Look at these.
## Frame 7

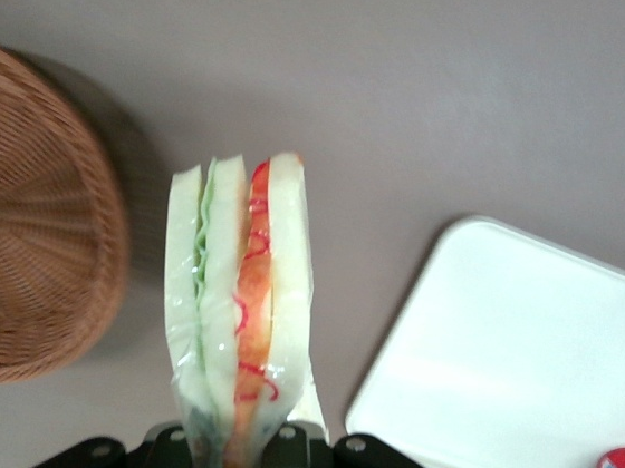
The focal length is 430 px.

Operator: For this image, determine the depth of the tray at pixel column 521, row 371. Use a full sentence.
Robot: The distance from the camera to the tray at pixel column 521, row 371 is 0.426 meters.
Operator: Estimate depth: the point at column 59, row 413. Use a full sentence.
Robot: The camera is separated from the point at column 59, row 413 by 0.452 meters.
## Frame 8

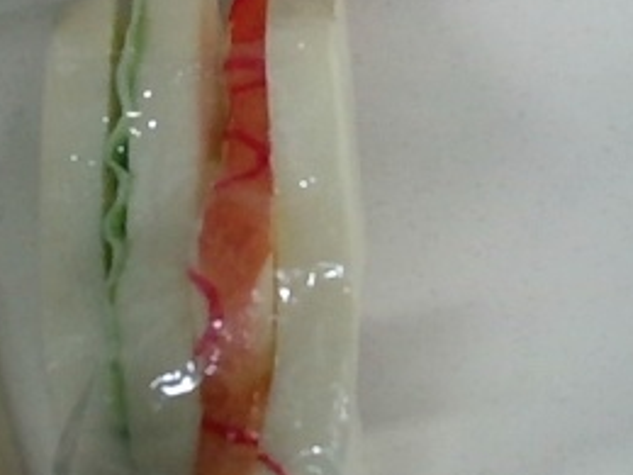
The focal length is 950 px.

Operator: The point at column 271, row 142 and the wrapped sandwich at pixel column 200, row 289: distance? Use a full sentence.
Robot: The straight-line distance between the point at column 271, row 142 and the wrapped sandwich at pixel column 200, row 289 is 0.024 meters.
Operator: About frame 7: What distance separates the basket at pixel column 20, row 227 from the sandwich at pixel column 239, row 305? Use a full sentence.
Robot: Going straight from the basket at pixel column 20, row 227 to the sandwich at pixel column 239, row 305 covers 0.340 meters.
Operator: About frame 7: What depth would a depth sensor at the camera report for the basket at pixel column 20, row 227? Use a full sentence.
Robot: The estimated depth of the basket at pixel column 20, row 227 from the camera is 0.365 meters.
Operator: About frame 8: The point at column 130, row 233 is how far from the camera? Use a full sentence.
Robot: In camera coordinates, the point at column 130, row 233 has a depth of 0.129 meters.
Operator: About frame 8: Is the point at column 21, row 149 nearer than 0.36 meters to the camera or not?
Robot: Yes.
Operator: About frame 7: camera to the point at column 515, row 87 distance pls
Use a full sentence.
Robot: The picture puts the point at column 515, row 87 at a depth of 0.344 meters.
